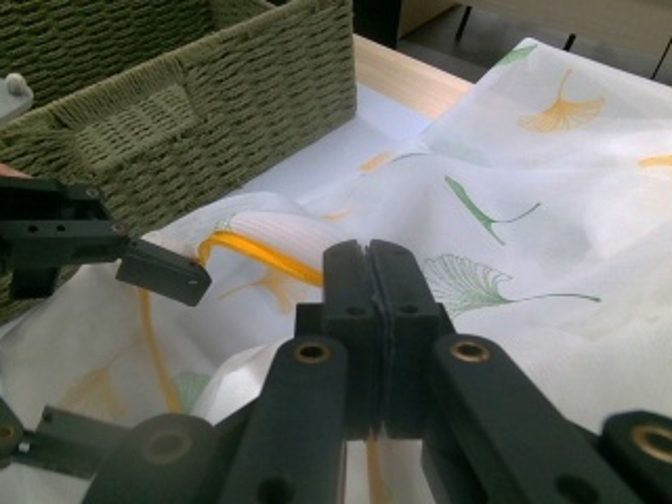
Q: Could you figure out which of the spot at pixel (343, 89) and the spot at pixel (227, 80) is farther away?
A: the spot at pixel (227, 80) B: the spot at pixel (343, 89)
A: B: the spot at pixel (343, 89)
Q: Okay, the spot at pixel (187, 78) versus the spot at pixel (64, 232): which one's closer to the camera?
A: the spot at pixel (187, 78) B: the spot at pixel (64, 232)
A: B: the spot at pixel (64, 232)
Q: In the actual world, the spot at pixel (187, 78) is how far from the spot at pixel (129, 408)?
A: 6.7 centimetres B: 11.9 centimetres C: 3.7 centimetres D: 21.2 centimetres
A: D: 21.2 centimetres
